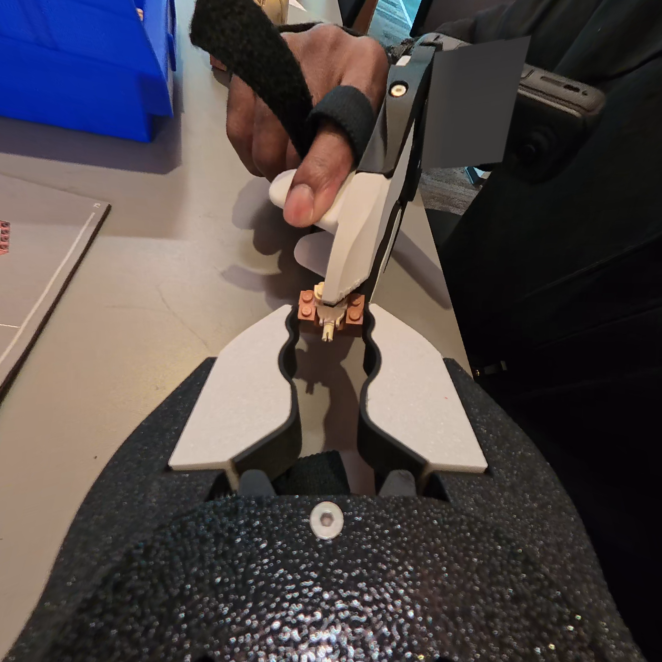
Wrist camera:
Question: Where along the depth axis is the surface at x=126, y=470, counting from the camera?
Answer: 6.0 centimeters

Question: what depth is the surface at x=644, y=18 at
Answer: 17.6 centimeters

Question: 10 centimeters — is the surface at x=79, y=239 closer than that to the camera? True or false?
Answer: false

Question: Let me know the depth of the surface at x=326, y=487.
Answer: 15.9 centimeters

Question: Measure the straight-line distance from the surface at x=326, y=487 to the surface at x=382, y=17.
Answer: 414.3 centimeters

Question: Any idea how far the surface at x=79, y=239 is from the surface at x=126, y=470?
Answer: 17.3 centimeters

